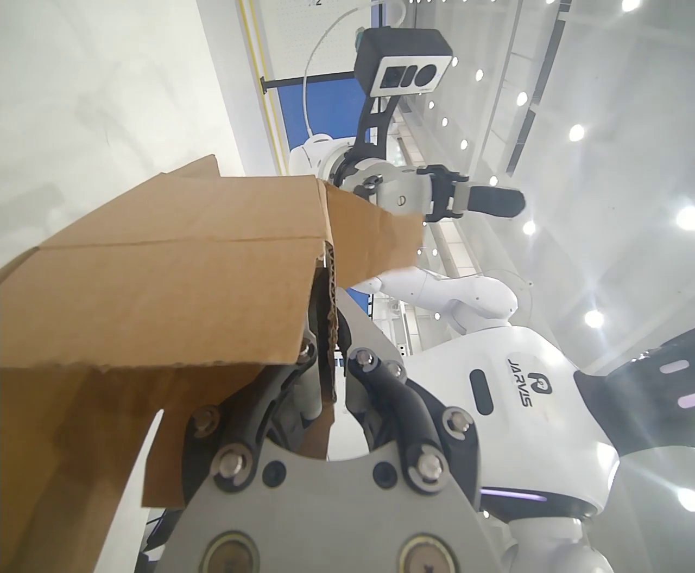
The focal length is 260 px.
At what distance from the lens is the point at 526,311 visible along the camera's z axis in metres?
4.244

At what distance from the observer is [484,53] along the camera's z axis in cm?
447.8

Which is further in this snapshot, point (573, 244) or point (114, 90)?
point (573, 244)

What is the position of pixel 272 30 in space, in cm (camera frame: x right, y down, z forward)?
(-52.6, -229.8, 213.8)

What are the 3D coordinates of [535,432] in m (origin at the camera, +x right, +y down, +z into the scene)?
(0.267, 0.185, 0.324)

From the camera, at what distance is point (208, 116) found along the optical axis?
45.3 centimetres

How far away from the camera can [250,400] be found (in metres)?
0.074

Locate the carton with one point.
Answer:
(163, 271)

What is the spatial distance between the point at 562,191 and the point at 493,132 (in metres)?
1.949

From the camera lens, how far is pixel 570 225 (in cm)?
364.2

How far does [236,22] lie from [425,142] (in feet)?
19.025

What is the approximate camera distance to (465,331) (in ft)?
1.907

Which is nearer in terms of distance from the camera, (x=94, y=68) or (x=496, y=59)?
(x=94, y=68)

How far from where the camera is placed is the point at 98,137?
0.240m

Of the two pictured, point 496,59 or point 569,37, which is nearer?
point 569,37

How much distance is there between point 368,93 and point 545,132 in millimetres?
5402

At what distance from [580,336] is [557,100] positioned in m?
3.443

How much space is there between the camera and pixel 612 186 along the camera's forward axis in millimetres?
3023
